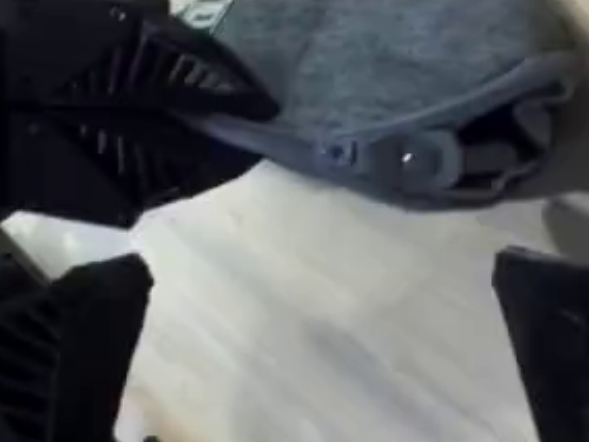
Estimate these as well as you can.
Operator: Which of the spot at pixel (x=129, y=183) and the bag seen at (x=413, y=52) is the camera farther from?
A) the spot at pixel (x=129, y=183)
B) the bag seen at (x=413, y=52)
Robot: A
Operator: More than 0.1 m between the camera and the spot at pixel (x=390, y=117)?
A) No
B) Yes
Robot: B
